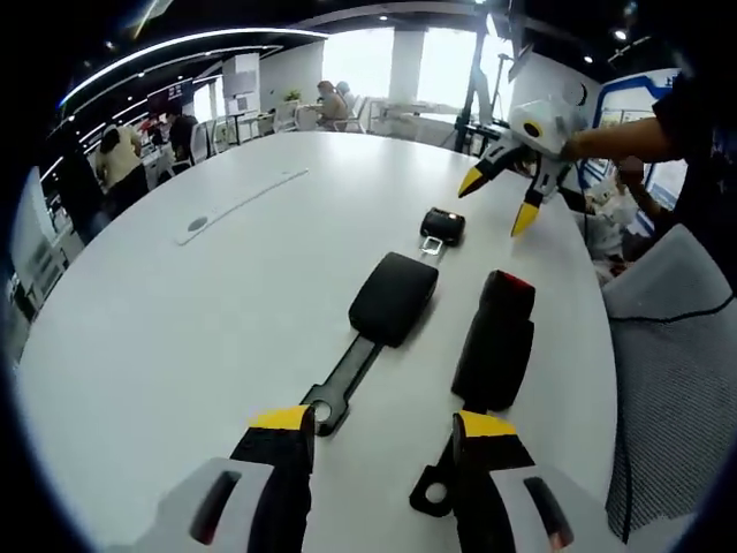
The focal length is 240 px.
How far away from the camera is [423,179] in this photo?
415 millimetres

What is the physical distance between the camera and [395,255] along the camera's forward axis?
0.681 feet

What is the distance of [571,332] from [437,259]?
0.565 feet

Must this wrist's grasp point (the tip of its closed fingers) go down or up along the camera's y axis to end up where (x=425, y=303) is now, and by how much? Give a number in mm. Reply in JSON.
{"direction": "up", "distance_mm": 53}

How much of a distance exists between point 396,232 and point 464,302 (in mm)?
122

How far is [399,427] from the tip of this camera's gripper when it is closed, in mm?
37

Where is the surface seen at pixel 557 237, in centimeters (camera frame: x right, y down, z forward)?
(30.8, -10.1, 33.2)

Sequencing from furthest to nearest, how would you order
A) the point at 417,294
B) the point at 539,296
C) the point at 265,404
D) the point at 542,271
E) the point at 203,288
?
the point at 542,271
the point at 539,296
the point at 203,288
the point at 417,294
the point at 265,404

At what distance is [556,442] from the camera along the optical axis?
0.127 meters

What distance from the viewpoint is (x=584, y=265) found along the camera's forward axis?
0.946 ft

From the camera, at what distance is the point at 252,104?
7.738 ft

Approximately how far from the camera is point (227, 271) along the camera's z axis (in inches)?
8.78

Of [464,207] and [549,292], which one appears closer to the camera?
[549,292]

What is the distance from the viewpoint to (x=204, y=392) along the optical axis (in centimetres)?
13.7

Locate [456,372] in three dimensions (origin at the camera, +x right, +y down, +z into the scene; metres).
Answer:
(0.053, 0.053, 0.157)

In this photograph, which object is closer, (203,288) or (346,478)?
(346,478)

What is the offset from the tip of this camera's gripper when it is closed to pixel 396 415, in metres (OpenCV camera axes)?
(0.008, 0.020, 0.031)

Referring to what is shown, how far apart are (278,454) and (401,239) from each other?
25.0 cm

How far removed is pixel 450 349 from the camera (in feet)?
0.602

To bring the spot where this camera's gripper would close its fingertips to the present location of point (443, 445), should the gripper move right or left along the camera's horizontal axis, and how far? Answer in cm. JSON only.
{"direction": "right", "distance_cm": 3.8}

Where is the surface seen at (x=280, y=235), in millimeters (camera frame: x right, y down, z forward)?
(-118, -72, 268)

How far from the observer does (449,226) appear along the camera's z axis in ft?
0.894

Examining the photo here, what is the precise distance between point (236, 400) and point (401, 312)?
0.445 feet

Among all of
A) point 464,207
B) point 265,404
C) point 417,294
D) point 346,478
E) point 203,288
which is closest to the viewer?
point 346,478

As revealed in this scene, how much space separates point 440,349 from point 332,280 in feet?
0.377

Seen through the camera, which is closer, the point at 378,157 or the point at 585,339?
the point at 585,339

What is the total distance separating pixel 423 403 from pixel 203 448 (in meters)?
0.159
